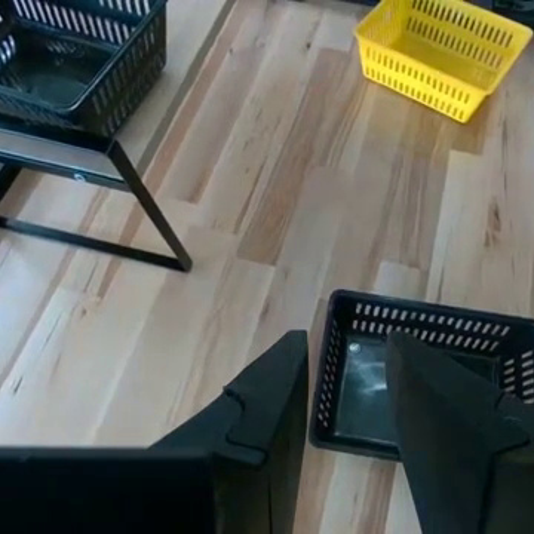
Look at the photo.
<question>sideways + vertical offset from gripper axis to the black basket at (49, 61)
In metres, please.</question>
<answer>left: 0.196, up: 0.080</answer>
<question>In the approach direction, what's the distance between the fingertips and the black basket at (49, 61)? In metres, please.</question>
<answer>0.268</answer>
